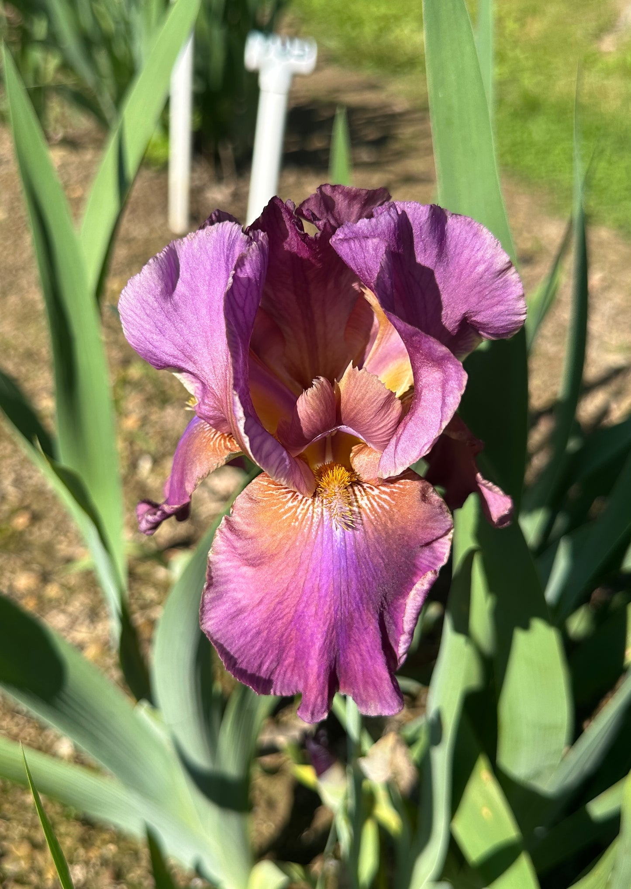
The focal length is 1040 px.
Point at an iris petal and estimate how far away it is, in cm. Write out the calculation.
Location: (323, 590)
Edges: (222, 658), (446, 508)
Span in pixels = sqrt((446 - 222)^2 + (658 - 508)^2) = 270 px
True span ≈ 7.6 cm
Distance = focal length * true span / span in pixels = 1040 * 7.6 / 270 = 29.3 cm
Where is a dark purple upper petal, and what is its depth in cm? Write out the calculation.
Location: (436, 273)
Edges: (345, 225), (522, 323)
Span in pixels = sqrt((522 - 345)^2 + (323 - 225)^2) = 202 px
True span ≈ 5.6 cm
Distance = focal length * true span / span in pixels = 1040 * 5.6 / 202 = 28.8 cm
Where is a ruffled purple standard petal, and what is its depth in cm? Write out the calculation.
Location: (209, 331)
Edges: (177, 242), (302, 491)
Span in pixels = sqrt((302 - 177)^2 + (491 - 242)^2) = 279 px
True span ≈ 7.9 cm
Distance = focal length * true span / span in pixels = 1040 * 7.9 / 279 = 29.4 cm
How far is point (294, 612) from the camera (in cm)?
29.2
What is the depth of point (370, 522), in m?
0.304
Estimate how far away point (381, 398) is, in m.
0.308
